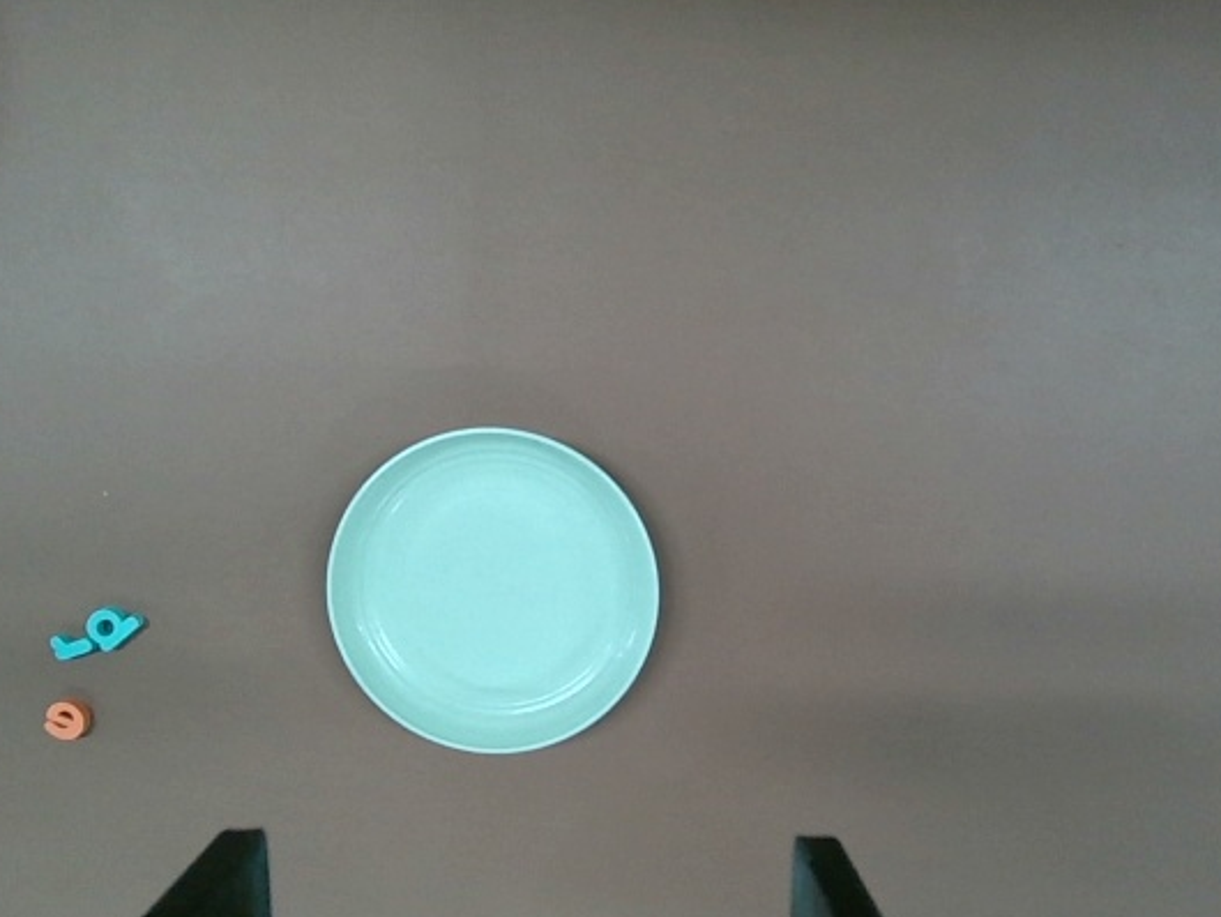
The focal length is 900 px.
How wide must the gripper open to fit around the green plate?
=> It's about 0.199 meters across.
